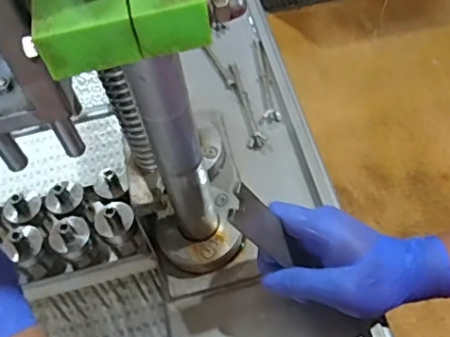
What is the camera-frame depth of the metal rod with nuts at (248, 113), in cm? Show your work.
Edge pixels: (234, 63), (260, 150)
Physical span across the line of sight ≈ 10.3 cm
Span in pixels = √((260 − 234)² + (150 − 63)²) = 91 px
Focal length ≈ 560 px
Depth = focal length × physical span ÷ span in pixels = 560 × 10.3 ÷ 91 = 63.4 cm
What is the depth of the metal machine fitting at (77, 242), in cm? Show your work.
Edge pixels: (63, 217), (83, 268)
Physical span across the line of sight ≈ 5.2 cm
Span in pixels = √((83 − 63)² + (268 − 217)²) = 55 px
Depth = focal length × physical span ÷ span in pixels = 560 × 5.2 ÷ 55 = 52.9 cm
